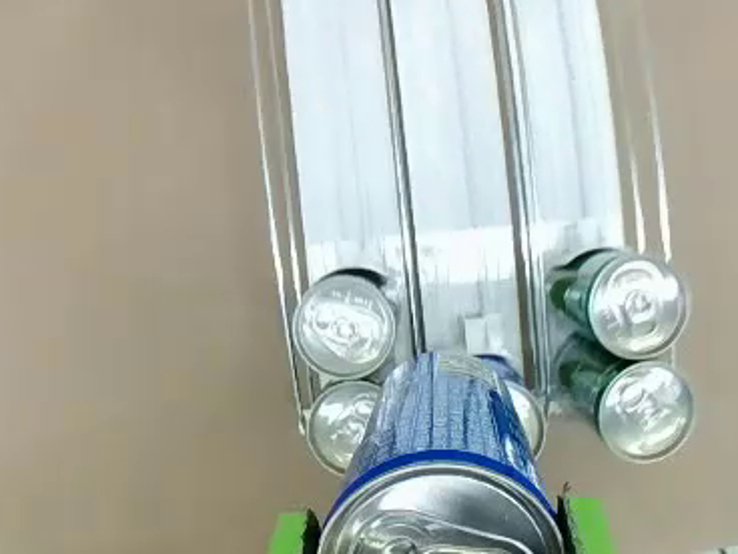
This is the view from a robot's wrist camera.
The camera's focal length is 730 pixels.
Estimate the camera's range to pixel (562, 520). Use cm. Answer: 14 centimetres
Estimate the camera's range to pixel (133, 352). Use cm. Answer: 50 centimetres
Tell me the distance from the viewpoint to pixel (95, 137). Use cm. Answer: 50 centimetres
